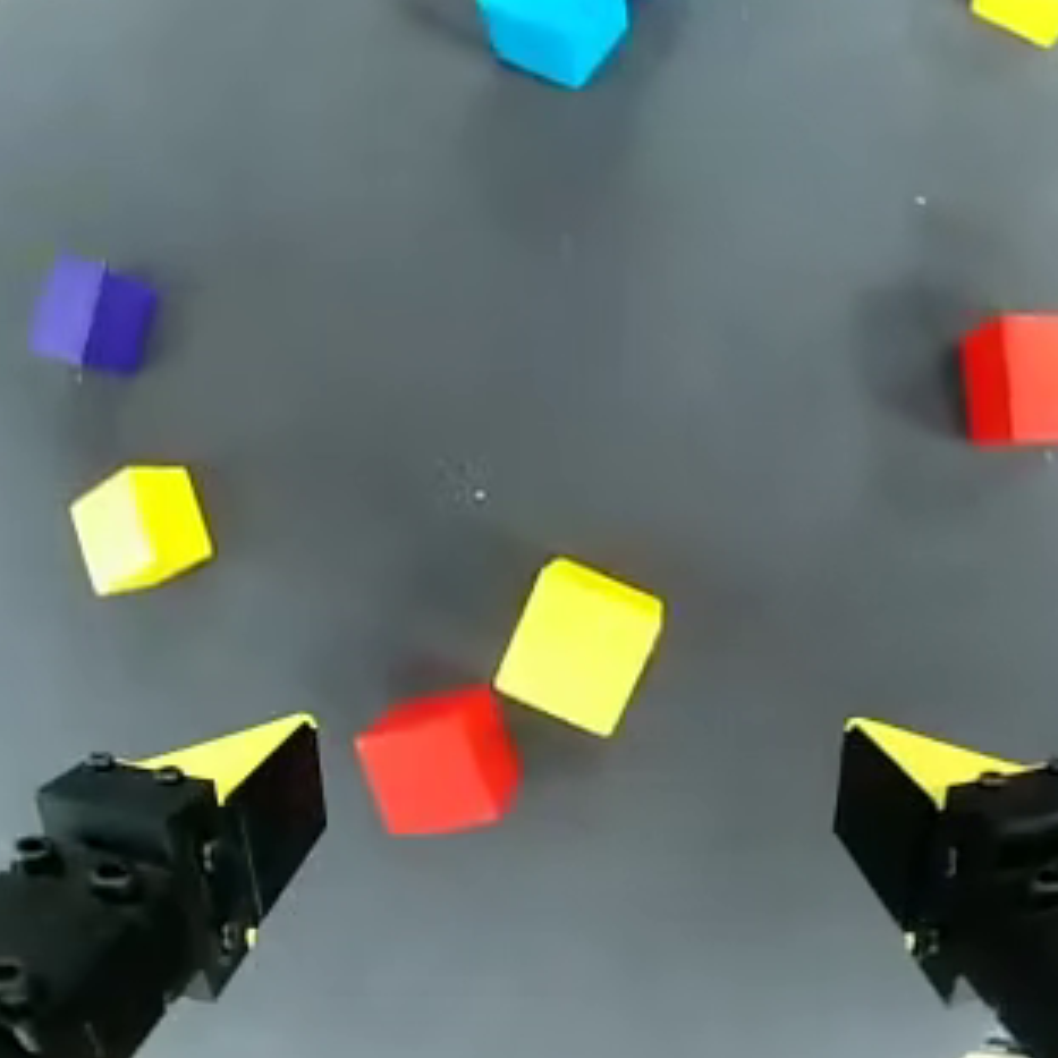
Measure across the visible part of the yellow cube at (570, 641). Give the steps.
Actual size ≈ 3.0 cm
Endpoints: (520, 620), (642, 673)
Size in pixels = √((642 − 520)² + (673 − 620)²) = 133 px
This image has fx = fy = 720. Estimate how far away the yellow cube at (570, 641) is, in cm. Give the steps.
Depth = focal length × actual size ÷ size in pixels = 720 × 3.0 ÷ 133 = 16.2 cm
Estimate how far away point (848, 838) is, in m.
0.100
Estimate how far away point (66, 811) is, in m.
0.061
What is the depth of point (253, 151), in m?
0.206
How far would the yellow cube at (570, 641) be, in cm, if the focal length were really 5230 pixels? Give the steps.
Depth = focal length × actual size ÷ size in pixels = 5230 × 3.0 ÷ 133 = 118.0 cm
